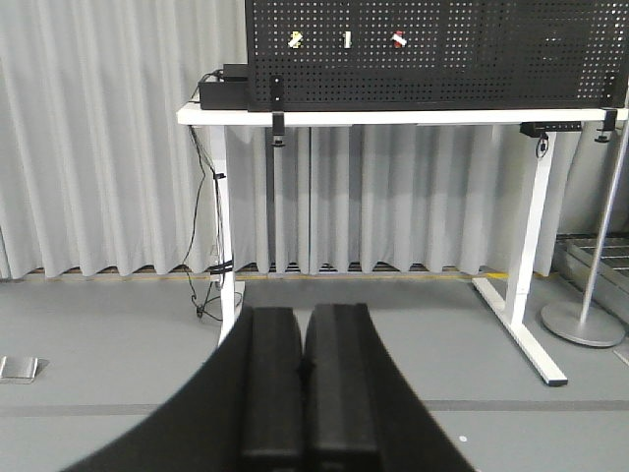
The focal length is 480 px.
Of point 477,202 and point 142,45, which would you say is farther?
point 477,202

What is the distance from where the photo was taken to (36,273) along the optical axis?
2.149 meters

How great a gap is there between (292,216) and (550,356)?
109.6 centimetres

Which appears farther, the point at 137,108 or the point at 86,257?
the point at 86,257

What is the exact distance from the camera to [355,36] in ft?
3.952

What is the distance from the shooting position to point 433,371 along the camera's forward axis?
159.2 centimetres

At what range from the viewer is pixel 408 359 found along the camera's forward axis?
1.649 meters

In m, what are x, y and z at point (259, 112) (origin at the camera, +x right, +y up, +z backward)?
(-0.115, 0.263, -1.252)

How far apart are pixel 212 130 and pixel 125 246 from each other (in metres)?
0.900

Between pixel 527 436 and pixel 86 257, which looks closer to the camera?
pixel 527 436

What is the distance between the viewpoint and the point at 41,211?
6.667 feet

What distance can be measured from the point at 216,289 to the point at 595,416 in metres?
1.398

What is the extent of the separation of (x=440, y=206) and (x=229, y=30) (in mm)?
1117

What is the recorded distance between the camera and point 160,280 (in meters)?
2.129

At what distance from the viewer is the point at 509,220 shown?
211.0cm

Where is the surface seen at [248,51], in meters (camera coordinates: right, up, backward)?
(-0.139, 0.402, -1.199)

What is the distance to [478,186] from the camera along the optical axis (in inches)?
80.55

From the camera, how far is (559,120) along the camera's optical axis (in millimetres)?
1270

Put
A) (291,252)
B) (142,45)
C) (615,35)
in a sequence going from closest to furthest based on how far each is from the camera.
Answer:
1. (615,35)
2. (142,45)
3. (291,252)

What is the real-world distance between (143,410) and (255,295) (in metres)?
0.735

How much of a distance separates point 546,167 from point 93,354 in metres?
1.618

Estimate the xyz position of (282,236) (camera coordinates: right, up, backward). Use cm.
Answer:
(-9.5, -9.6, -209.5)

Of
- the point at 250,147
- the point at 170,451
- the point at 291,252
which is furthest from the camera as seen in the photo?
the point at 291,252
